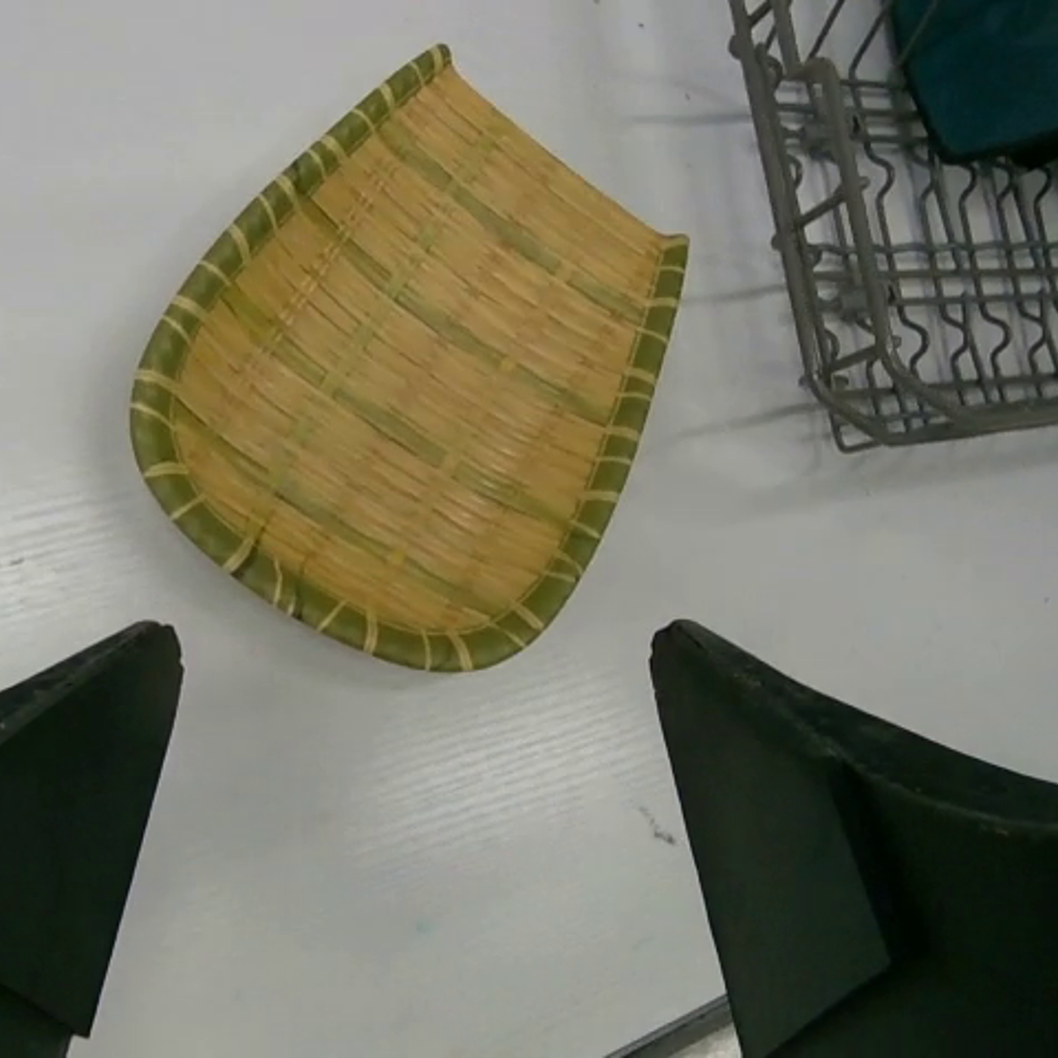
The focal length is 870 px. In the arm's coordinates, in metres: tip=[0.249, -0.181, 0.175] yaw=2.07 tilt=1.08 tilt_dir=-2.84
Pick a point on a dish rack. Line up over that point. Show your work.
Dish rack: at (968, 298)
Spot straight below the gripper: (274, 657)
Gap right in the picture ~ 0.335 m
Gap up in the picture ~ 0.178 m
Picture right, in the arm's axes = (cos(yaw), sin(yaw)) = (cos(2.07), sin(2.07)) = (-0.479, 0.878)
Picture up, in the arm's axes = (-sin(yaw), cos(yaw)) = (-0.878, -0.479)
Move = gap right * picture right + gap up * picture up = 0.335 * (-0.479, 0.878) + 0.178 * (-0.878, -0.479) = (-0.317, 0.209) m
Target = tip + move = (0.249, -0.181) + (-0.317, 0.209) = (-0.068, 0.028) m
Distance to move = sqrt((-0.317)**2 + 0.209**2) = 0.380 m
Already lined up (within 0.02 m)? 0.380 >= 0.02, so no
